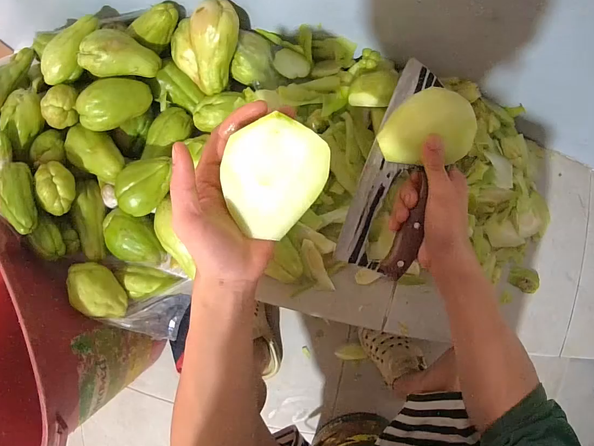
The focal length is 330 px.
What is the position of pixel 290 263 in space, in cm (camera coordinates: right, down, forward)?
(-0.9, 5.7, 46.9)

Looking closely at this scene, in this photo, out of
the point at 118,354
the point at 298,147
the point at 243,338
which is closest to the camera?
the point at 298,147

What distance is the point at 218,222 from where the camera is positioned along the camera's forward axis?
0.798 feet

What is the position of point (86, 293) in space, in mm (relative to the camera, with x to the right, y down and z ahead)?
(-308, 103, 408)

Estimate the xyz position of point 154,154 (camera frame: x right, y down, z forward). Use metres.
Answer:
(-0.215, -0.102, 0.461)

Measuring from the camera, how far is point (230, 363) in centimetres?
25.9

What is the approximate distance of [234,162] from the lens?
0.781 feet

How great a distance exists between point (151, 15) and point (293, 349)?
2.575ft

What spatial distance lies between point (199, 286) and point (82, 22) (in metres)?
0.439

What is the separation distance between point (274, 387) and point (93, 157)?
0.711m

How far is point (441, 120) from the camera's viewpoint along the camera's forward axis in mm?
286

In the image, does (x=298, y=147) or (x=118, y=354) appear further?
(x=118, y=354)

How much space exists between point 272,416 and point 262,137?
822 millimetres

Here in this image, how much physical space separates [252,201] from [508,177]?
38.2 centimetres

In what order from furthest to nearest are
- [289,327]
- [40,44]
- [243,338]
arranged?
[289,327], [40,44], [243,338]

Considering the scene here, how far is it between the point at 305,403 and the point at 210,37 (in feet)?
2.789

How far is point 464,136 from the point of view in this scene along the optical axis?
0.972 feet

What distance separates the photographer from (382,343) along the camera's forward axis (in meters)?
0.738

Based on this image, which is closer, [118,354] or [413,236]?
[413,236]

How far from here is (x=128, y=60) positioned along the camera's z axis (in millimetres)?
385

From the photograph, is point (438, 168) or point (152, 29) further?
point (152, 29)

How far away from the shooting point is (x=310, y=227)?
47.5 centimetres

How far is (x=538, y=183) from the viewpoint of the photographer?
0.496 m
